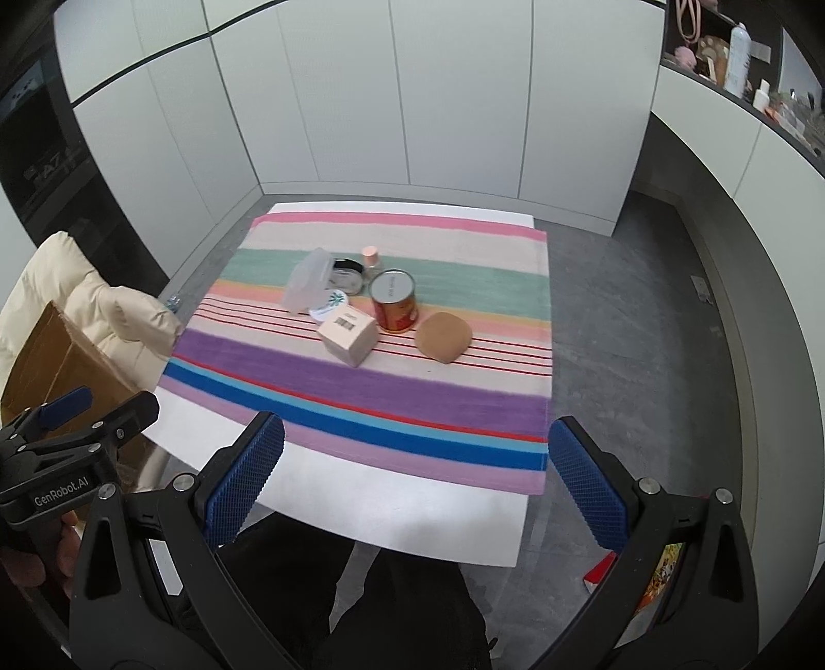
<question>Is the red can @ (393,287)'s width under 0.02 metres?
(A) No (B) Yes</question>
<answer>(A) No</answer>
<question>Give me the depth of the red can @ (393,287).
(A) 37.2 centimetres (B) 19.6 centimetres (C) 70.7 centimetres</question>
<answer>(A) 37.2 centimetres</answer>
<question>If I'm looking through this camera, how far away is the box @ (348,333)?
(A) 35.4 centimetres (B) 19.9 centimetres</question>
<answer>(A) 35.4 centimetres</answer>
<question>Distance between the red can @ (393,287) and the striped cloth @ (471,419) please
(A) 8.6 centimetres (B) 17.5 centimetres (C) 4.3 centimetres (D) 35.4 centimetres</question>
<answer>(B) 17.5 centimetres</answer>
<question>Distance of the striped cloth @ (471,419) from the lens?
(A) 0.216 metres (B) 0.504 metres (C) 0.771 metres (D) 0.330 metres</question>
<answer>(D) 0.330 metres</answer>
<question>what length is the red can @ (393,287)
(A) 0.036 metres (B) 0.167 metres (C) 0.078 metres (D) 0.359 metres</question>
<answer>(C) 0.078 metres</answer>
